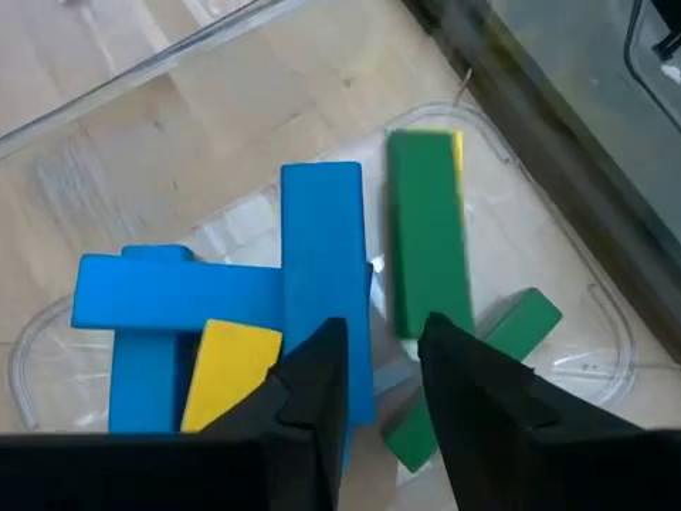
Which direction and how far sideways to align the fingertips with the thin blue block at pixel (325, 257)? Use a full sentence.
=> The side-to-side move that centers the gripper on the thin blue block at pixel (325, 257) is 16 mm to the left.
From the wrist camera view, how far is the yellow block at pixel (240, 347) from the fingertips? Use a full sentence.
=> The straight-line distance between the gripper tips and the yellow block at pixel (240, 347) is 60 mm.
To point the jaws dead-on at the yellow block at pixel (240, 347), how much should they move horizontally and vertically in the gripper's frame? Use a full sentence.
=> To line the gripper up with the yellow block at pixel (240, 347) in its own frame, it should move 43 mm to the left and 24 mm down.
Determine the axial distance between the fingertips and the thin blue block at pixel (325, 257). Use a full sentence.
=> Counting only the direction the gripper points, the thin blue block at pixel (325, 257) is ahead of the jaw tips by 55 mm.
